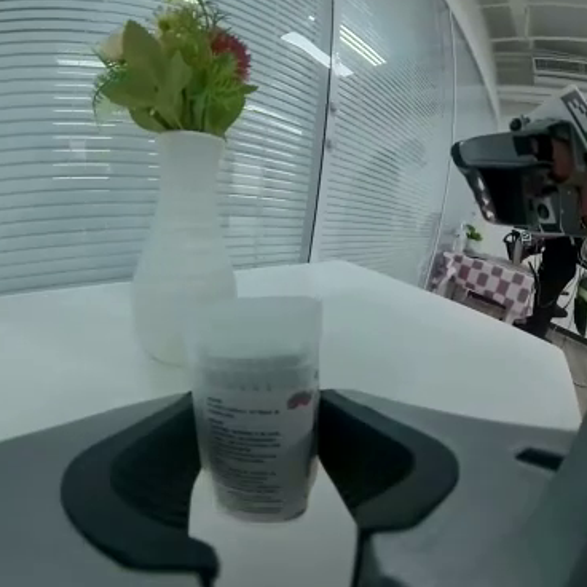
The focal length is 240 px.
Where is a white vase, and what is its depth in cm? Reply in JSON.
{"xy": [184, 271], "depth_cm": 18.0}
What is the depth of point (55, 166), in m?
0.29
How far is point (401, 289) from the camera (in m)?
0.53
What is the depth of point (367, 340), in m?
0.31
